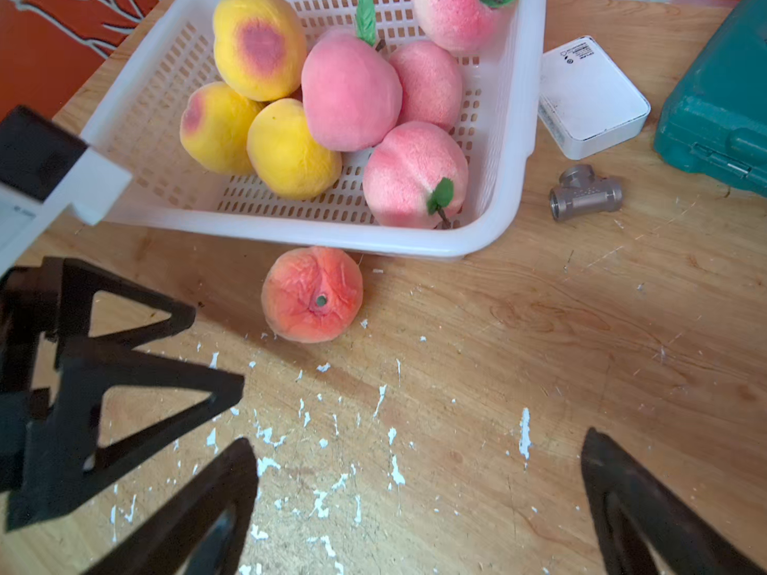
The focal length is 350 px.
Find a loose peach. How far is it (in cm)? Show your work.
Location: (312, 295)
Edge pixels: (261, 295), (363, 295)
Apparent span = 363 - 261 = 102 px
Actual span ~ 6.9 cm
Distance = focal length * actual span / apparent span = 350 * 6.9 / 102 = 23.7 cm
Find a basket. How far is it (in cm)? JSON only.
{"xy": [234, 227], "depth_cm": 21.6}
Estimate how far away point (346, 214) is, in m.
0.33
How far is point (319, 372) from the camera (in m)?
0.28
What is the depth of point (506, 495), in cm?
21.9
